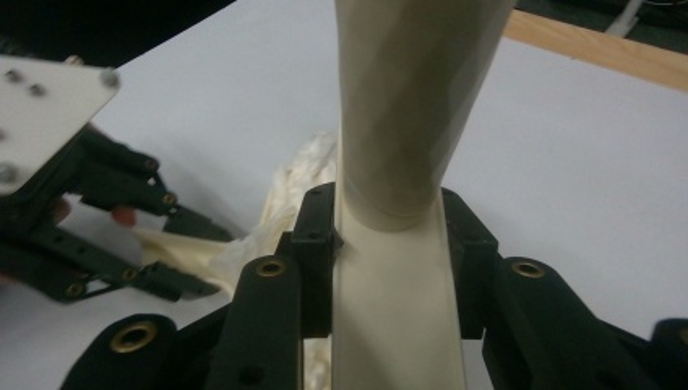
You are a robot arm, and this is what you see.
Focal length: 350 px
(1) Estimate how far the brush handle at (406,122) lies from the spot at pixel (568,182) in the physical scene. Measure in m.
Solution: 0.259
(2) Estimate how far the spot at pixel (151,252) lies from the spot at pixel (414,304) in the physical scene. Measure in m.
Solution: 0.200
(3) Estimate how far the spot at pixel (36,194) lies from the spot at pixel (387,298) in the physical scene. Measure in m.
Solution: 0.179
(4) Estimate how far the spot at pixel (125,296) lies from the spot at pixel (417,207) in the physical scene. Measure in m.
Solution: 0.238
